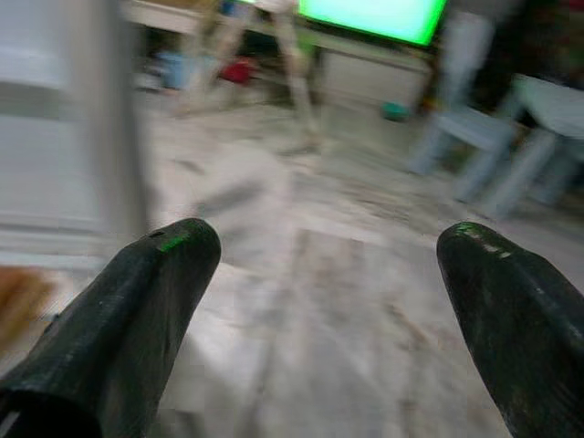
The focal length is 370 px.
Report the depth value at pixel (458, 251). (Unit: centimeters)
About 9.1 centimeters.
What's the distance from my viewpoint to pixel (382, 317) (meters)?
About 1.053 meters.
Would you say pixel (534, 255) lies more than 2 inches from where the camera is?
Yes.
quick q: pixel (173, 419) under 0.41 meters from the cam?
No.
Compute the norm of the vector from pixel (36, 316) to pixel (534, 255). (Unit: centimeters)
About 107.4 centimeters.
